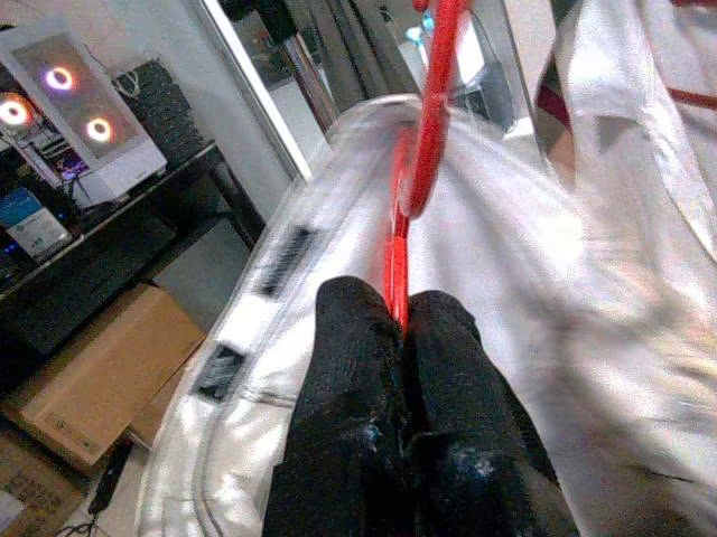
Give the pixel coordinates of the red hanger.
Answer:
(417,167)

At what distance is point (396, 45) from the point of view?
3.491ft

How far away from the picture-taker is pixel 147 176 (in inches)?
49.69

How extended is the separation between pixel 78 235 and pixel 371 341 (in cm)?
129.2

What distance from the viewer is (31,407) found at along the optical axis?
1068 millimetres

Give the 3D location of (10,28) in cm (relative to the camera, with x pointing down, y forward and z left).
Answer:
(-54.9, 105.6, 81.7)

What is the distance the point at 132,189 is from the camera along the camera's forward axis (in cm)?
125.7

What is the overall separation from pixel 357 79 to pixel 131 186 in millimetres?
675

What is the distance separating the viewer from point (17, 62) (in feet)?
3.49

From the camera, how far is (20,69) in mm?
1071

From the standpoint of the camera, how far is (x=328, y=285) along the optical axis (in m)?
0.09

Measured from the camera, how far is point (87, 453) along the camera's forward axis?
3.663 ft

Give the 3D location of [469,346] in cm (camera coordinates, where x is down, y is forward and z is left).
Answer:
(1.4, 7.5, -1.8)
